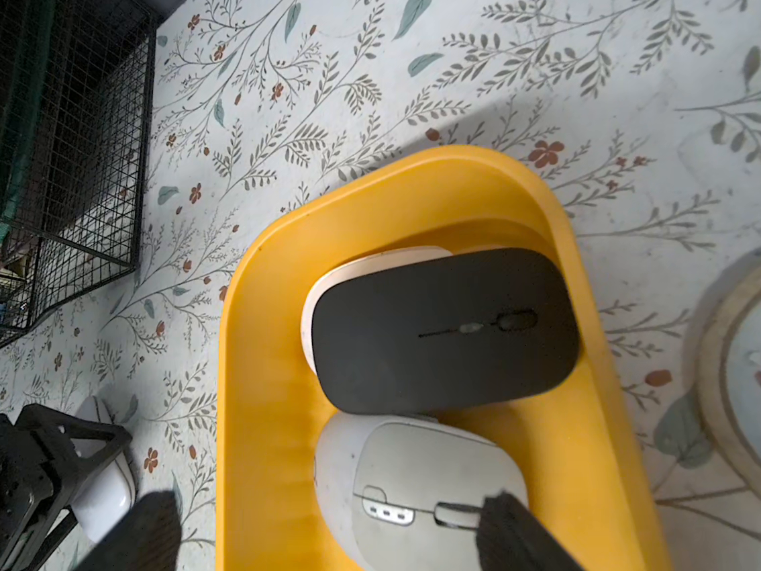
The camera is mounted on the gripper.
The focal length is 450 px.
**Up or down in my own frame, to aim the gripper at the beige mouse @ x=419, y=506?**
down

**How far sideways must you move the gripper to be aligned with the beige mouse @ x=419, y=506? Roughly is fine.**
3 cm right

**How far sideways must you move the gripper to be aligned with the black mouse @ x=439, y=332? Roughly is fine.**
4 cm right

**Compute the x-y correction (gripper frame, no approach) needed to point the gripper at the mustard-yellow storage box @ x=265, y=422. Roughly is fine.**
4 cm left / 8 cm down

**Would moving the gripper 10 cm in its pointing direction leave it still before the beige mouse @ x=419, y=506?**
no

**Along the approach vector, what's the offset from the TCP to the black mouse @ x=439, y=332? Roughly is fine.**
9 cm

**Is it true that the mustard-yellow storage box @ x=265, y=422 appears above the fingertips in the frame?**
yes

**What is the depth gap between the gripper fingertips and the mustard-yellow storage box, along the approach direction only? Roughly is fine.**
11 cm

